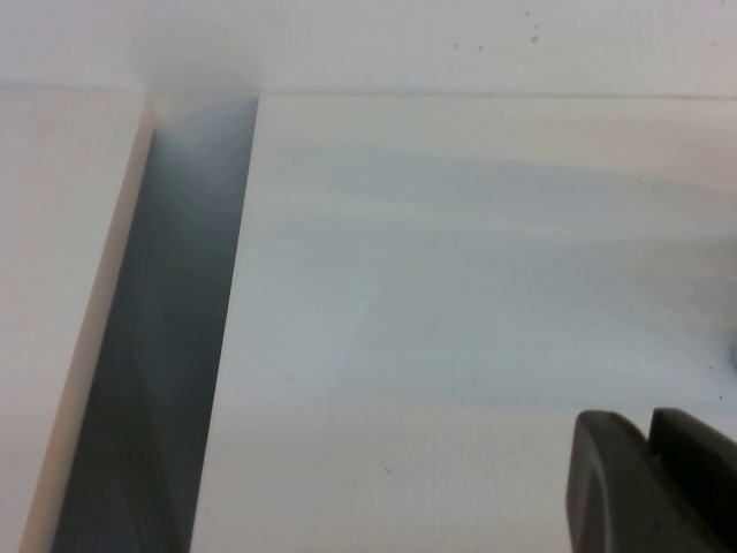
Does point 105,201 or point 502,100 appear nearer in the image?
point 105,201

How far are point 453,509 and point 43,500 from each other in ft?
0.583

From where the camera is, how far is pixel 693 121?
0.581 m

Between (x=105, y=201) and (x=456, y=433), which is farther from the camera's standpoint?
(x=105, y=201)

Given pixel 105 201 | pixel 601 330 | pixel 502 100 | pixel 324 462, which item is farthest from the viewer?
pixel 502 100

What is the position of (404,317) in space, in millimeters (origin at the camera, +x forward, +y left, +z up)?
(389, -23, -18)

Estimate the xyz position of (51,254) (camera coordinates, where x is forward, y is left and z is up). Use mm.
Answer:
(427, 191, 19)

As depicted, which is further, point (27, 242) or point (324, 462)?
point (27, 242)

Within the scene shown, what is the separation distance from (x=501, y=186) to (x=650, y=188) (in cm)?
10.6

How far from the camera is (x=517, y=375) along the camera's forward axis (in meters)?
0.358

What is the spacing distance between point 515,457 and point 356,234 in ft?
0.607

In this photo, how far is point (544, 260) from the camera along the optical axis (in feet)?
1.415

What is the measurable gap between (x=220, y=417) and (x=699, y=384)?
23.9cm

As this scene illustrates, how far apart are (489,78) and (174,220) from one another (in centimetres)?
31.9

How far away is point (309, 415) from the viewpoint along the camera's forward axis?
0.334 m

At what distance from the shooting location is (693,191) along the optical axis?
497 millimetres

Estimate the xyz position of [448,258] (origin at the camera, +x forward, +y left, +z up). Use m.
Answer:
(0.431, -0.052, 0.017)

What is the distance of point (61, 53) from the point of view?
562 mm

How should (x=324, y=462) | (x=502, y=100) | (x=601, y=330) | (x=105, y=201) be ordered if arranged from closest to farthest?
1. (x=324, y=462)
2. (x=601, y=330)
3. (x=105, y=201)
4. (x=502, y=100)

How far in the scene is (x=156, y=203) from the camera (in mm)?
655

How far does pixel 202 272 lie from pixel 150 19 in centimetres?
25.5

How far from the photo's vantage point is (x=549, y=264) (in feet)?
1.409

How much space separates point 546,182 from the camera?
1.647ft
